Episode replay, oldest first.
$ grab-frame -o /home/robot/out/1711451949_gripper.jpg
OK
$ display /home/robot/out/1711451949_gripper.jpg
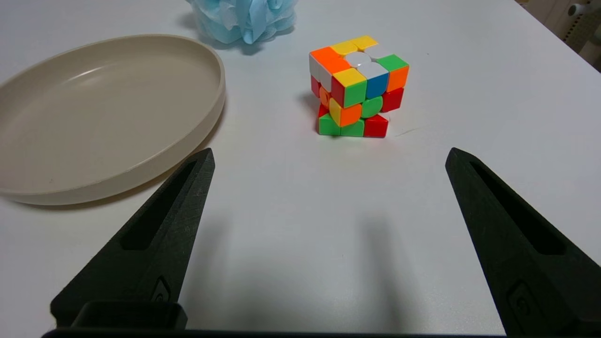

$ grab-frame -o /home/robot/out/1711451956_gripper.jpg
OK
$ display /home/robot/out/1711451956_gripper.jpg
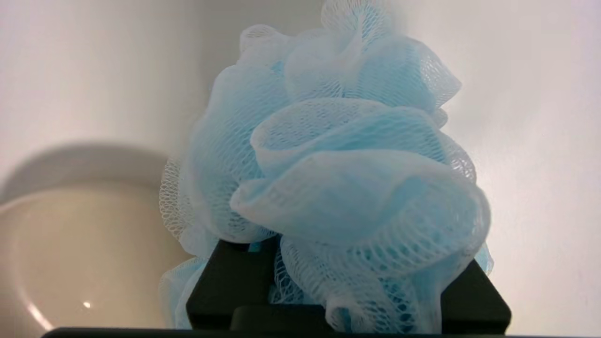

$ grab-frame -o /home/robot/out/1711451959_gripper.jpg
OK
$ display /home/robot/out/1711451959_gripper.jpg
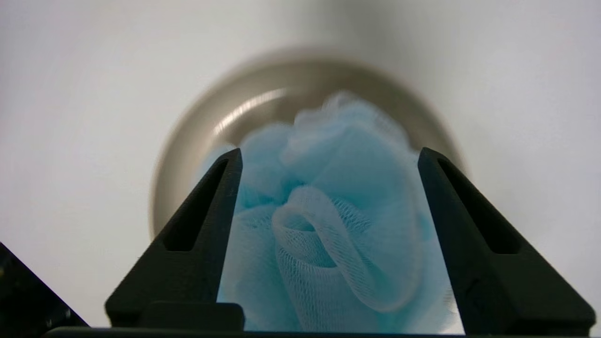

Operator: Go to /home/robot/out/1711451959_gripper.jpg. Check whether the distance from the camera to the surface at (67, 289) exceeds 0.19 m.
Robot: Yes.
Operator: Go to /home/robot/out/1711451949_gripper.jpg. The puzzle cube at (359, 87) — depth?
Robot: About 0.220 m.
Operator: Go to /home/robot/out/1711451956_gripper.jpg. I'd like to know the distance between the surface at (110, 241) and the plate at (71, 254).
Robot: About 0.034 m.
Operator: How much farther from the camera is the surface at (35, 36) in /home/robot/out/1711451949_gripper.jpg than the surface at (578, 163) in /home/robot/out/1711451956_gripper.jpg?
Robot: 0.221 m.
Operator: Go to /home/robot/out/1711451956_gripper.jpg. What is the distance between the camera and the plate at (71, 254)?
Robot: About 0.226 m.
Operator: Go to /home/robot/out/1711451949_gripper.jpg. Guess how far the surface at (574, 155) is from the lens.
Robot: About 0.237 m.
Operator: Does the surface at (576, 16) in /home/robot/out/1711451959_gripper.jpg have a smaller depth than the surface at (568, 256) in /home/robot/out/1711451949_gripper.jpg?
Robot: No.
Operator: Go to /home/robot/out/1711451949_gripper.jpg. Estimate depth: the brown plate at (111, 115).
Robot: About 0.286 m.
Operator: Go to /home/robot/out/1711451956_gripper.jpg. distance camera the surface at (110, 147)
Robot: About 0.194 m.
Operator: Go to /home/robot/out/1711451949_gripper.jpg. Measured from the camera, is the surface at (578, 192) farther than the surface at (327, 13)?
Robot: No.
